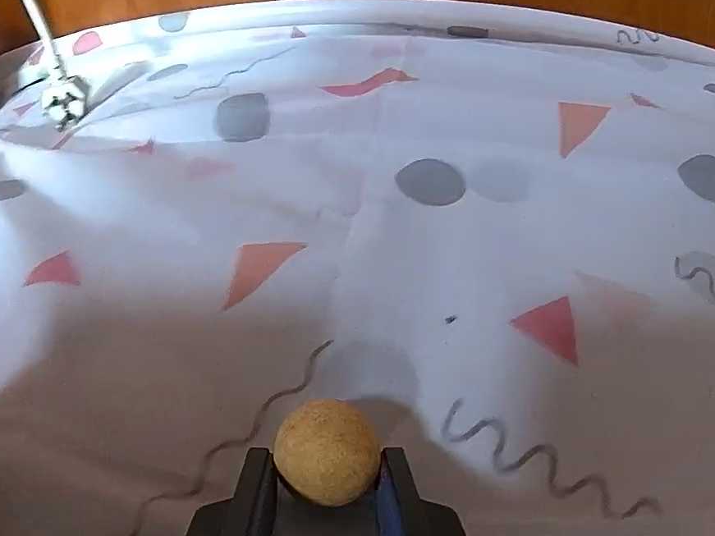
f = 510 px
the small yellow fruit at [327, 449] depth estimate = 11.0 centimeters
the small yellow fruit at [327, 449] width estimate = 2.5 centimeters
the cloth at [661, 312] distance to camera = 15.0 centimeters
